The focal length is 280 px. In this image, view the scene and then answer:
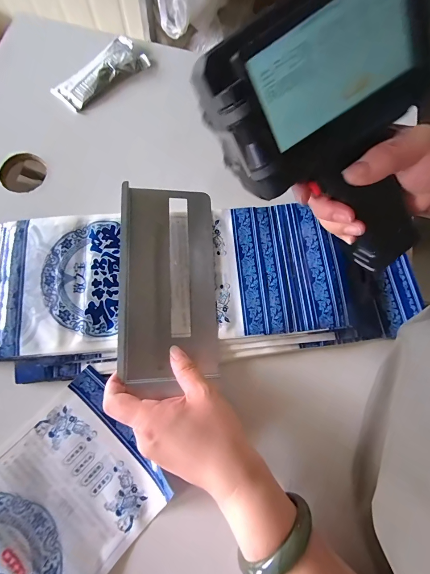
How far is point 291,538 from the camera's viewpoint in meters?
0.21

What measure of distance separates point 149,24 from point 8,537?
3.790ft

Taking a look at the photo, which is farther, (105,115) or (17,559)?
(105,115)

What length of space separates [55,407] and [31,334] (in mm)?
77

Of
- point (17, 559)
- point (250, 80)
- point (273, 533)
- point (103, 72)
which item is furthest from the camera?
point (103, 72)

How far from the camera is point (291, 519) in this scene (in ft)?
0.74

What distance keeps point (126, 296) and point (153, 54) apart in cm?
35.7

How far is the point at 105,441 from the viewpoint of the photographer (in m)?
0.28

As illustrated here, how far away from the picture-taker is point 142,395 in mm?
284

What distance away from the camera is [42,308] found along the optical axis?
290 millimetres

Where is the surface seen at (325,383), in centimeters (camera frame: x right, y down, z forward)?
(12.3, 10.7, 31.4)

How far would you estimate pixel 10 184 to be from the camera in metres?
0.34

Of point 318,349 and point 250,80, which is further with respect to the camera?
point 318,349

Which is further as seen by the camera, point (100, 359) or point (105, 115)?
point (105, 115)

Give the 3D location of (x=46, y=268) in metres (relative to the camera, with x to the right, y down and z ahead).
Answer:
(-0.179, -0.020, 0.300)

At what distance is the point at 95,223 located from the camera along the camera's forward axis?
0.32 m

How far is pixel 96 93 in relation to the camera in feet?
1.24

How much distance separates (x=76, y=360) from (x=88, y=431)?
7.1 centimetres

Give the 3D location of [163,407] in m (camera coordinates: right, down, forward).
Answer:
(-0.042, 0.099, 0.232)

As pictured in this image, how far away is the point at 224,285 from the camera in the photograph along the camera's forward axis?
0.32 metres

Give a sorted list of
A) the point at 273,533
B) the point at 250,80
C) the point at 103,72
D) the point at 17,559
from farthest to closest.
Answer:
the point at 103,72 → the point at 17,559 → the point at 273,533 → the point at 250,80

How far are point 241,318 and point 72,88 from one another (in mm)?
378

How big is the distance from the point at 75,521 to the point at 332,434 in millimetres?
263
